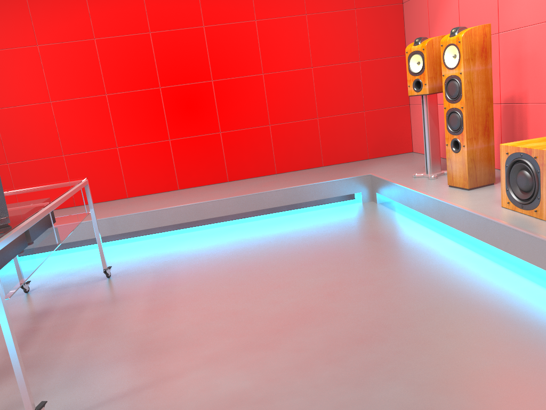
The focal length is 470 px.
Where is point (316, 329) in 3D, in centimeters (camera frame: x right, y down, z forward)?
(20, 56, 212)

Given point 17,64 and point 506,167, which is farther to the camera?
point 17,64

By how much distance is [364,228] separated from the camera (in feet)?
11.4

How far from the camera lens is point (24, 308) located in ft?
9.30

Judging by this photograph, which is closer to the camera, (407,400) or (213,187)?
(407,400)

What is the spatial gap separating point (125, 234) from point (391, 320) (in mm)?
2726

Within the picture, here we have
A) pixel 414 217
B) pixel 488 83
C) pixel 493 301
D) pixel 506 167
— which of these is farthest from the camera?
pixel 414 217

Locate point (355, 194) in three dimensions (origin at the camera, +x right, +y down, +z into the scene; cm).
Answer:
(76, -10, 438)

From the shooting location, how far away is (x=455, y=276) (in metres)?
2.46

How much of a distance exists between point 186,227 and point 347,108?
80.5 inches

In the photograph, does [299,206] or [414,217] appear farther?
[299,206]

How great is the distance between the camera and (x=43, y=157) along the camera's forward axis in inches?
175

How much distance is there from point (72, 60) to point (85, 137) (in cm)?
70

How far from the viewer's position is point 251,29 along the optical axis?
14.9 ft

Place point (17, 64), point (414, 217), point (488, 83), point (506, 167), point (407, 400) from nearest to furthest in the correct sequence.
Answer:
point (407, 400)
point (506, 167)
point (488, 83)
point (414, 217)
point (17, 64)

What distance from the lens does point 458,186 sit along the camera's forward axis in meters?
3.23

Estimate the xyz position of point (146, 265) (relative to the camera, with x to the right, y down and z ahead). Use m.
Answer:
(-0.89, 0.42, 3.34)

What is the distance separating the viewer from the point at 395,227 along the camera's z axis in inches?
135

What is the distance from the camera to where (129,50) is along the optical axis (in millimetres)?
4386

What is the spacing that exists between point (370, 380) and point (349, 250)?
1413 mm

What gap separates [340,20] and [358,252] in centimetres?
269

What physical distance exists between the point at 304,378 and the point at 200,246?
78.1 inches

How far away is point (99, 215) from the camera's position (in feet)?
13.2
